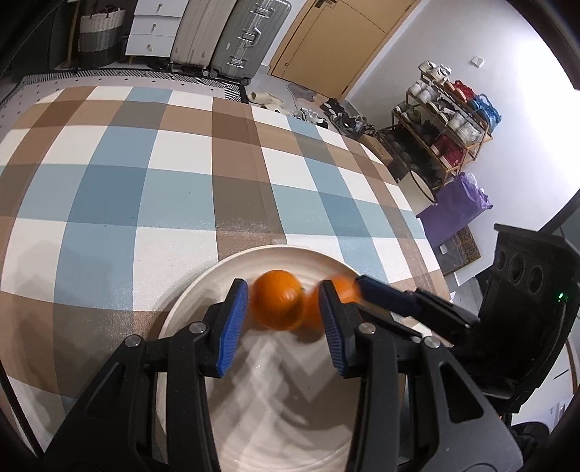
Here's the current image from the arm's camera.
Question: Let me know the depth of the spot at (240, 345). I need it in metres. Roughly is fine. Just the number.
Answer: 0.13

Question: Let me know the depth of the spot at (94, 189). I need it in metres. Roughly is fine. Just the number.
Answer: 0.13

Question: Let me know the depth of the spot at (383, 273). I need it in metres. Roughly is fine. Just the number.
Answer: 0.24

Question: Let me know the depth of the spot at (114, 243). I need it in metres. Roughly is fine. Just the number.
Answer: 0.12

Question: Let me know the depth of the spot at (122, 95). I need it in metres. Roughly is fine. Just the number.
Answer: 0.20

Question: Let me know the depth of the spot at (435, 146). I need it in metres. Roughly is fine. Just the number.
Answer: 1.11

